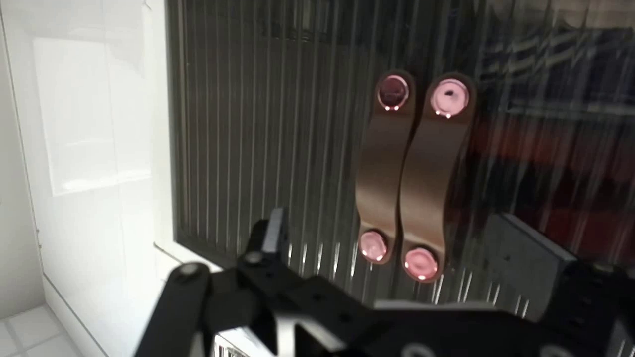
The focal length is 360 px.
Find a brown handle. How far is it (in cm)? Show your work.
Location: (448, 113)
Edge pixels: (413, 278), (451, 73)
Span in pixels = √((451 − 413)² + (278 − 73)²) = 208 px
Actual span ≈ 9.5 cm
Depth = focal length × actual span ÷ span in pixels = 360 × 9.5 ÷ 208 = 16.4 cm
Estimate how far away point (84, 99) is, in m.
1.316
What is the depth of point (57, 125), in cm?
155.8
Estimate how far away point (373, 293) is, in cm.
20.3
